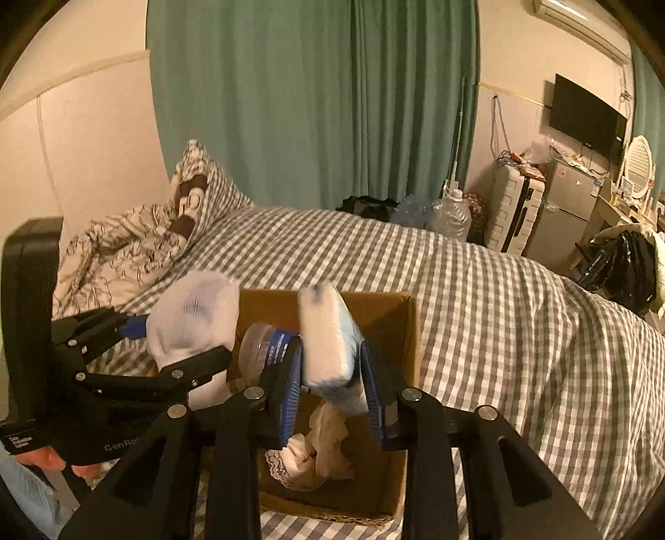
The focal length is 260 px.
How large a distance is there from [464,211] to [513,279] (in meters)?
1.101

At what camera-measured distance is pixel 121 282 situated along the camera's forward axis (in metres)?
0.320

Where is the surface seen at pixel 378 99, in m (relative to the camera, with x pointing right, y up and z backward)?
(0.351, 1.361, -1.578)

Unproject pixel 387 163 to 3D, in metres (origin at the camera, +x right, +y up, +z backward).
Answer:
(0.453, 0.934, -1.897)

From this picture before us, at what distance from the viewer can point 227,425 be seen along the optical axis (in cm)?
6.1

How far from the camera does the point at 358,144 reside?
1834 millimetres

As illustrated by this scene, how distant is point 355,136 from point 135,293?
193.6 centimetres

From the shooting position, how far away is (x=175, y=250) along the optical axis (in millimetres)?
364

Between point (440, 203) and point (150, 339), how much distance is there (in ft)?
4.743

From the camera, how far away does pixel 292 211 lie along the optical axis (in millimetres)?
572

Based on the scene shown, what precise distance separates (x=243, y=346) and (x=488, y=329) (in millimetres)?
306

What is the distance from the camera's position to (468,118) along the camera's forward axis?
1387mm

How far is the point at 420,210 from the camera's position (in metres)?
1.561

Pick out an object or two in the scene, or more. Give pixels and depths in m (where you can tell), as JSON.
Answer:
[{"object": "small fridge", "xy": [561, 212]}, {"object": "suitcase", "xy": [513, 216], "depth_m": 1.261}, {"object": "clear plastic bottle", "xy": [265, 344]}, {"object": "grey checked bedspread", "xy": [519, 315], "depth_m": 0.297}, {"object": "box", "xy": [399, 327], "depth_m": 0.239}, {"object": "water jug", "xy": [451, 216]}]

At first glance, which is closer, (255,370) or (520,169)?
(255,370)

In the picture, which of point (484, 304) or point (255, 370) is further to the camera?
point (484, 304)

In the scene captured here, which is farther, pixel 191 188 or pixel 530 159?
pixel 530 159

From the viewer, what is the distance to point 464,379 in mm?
257
